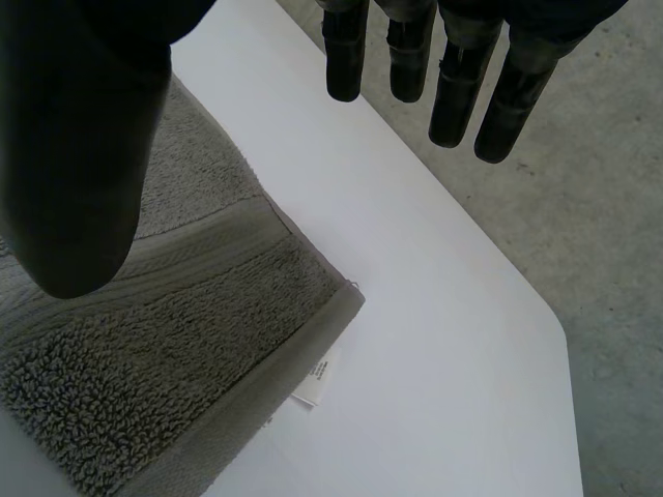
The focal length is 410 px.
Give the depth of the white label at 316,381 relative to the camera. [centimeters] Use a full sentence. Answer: Relative to the camera, the white label at 316,381 sits at a depth of 23.8 cm.
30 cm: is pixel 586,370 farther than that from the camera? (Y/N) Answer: Y
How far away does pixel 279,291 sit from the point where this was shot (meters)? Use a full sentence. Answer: Looking through the camera, pixel 279,291 is about 0.235 m away.
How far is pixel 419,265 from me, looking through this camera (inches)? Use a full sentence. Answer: Pixel 419,265 lies at roughly 16.4 in from the camera.
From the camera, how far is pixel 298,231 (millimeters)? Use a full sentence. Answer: Measured from the camera, pixel 298,231 is 288 mm away.
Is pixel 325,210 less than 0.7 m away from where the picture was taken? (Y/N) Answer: Y
